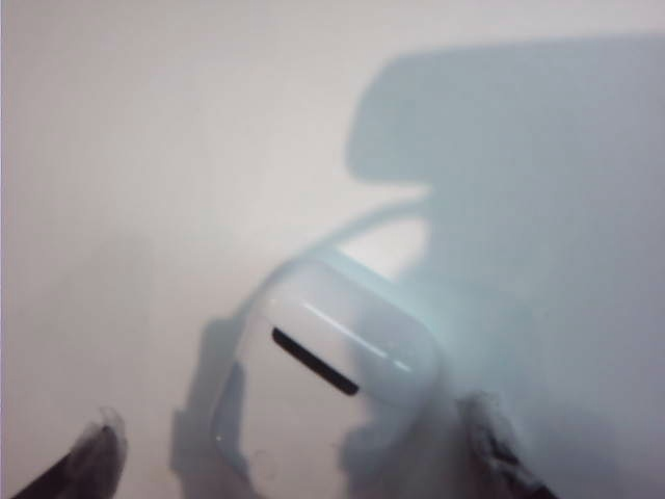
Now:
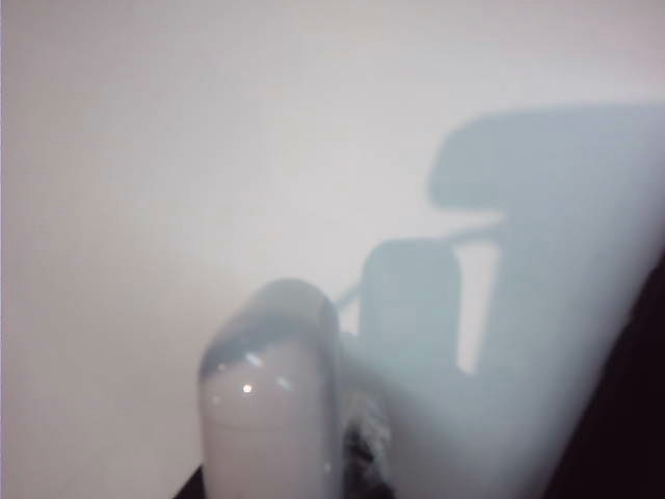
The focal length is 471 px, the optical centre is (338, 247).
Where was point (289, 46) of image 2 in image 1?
out of view
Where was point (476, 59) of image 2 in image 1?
out of view
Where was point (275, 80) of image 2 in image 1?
out of view
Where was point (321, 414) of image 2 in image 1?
moved
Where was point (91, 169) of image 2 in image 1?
out of view
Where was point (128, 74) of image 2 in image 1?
out of view
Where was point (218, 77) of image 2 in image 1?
out of view
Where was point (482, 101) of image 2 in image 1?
out of view
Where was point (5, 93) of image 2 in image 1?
out of view
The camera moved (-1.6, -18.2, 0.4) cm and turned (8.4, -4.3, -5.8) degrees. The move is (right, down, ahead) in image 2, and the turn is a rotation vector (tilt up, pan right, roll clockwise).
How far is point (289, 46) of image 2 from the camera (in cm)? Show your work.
In image 1: out of view, so can't triangulate
Estimated depth ≈ 19.2 cm
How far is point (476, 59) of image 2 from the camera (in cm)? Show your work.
In image 1: out of view, so can't triangulate
Estimated depth ≈ 15.2 cm
